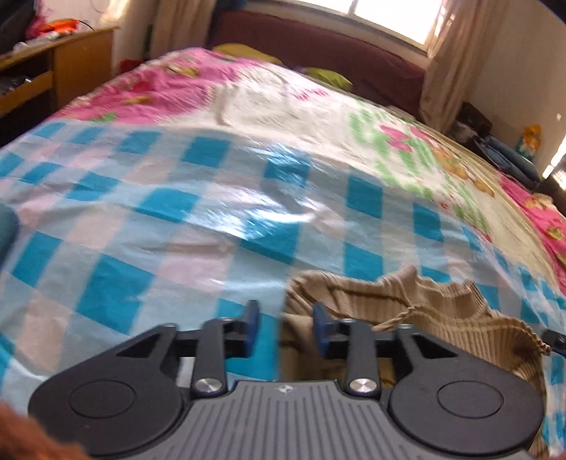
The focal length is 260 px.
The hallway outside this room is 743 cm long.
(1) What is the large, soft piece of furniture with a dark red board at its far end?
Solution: A bed
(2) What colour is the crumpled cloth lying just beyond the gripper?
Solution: Beige
(3) The dark red headboard at 318,42: how much farther than the surface at 394,141? Report lengths in inches. Tell me briefly.
Solution: Depth difference is 31.8 in.
(4) How much farther from the camera is the surface at 394,66 than the checked plastic sheet at 170,248? Report lengths in inches. Tell me briefly.
Solution: Roughly 47.3 in.
(5) Determine the distance from the dark red headboard at 318,42 to the checked plastic sheet at 170,248. Report lengths in inches. Tell me briefly.
Solution: I'd say 74.0 in.
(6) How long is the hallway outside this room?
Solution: The hallway is 743 cm long.
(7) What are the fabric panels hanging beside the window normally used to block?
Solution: Light
